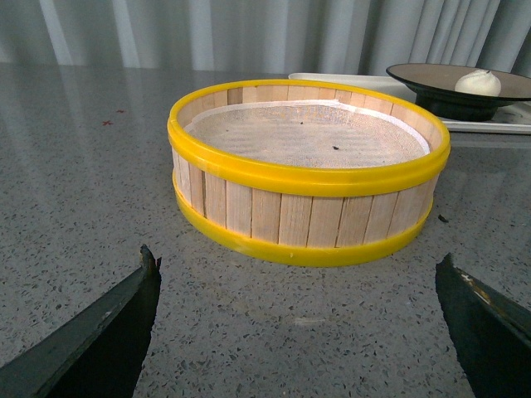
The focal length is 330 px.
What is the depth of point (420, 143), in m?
0.276
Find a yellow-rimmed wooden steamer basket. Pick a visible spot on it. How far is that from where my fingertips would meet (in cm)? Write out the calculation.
Where the fingertips would meet: at (294, 273), depth ~ 10.2 cm
Yellow-rimmed wooden steamer basket: at (274, 211), depth ~ 19.3 cm
Ahead = object depth - fingertip depth = 19.3 - 10.2 = 9.1 cm
Right of the fingertips ~ -0.4 cm
Down from the fingertips ~ -1.7 cm
Total distance = sqrt(ahead**2 + right**2 + down**2) = sqrt(9.1**2 + (-0.4)**2 + (-1.7)**2) = 9.3 cm
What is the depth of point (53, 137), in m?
0.368
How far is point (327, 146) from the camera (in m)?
0.309
